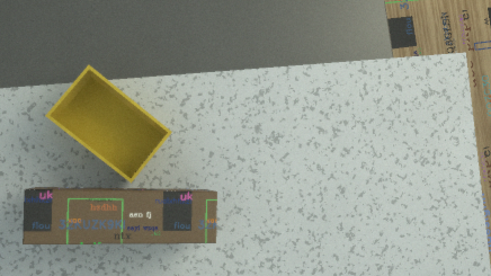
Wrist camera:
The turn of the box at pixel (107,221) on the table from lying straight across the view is 1 degree.
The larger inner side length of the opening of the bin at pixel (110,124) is 0.06 meters.
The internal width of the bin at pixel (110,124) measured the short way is 0.04 meters.
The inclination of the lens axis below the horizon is 76 degrees.
